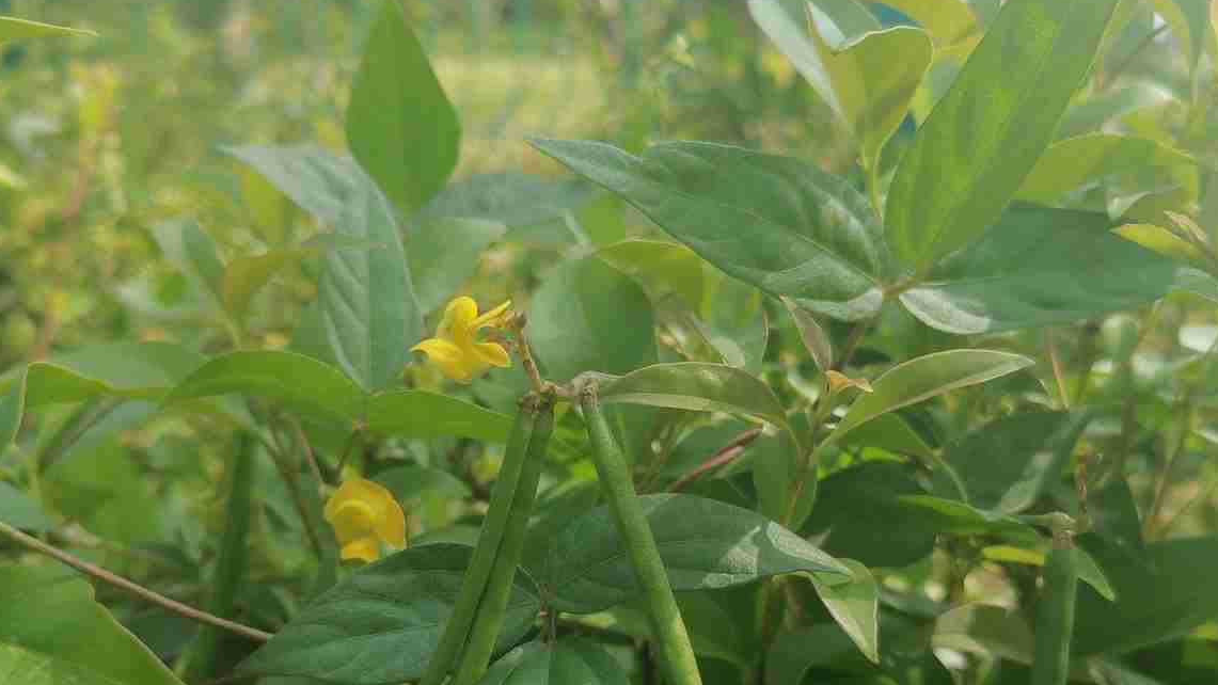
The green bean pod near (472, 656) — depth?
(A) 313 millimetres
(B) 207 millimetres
A
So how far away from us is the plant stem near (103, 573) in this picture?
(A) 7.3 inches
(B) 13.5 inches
B
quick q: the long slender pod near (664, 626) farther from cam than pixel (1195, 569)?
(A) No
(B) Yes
A
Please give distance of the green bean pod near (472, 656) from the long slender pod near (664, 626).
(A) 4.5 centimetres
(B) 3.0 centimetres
B
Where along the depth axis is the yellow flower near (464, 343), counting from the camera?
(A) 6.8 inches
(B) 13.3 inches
B
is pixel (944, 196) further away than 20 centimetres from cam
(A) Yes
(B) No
A
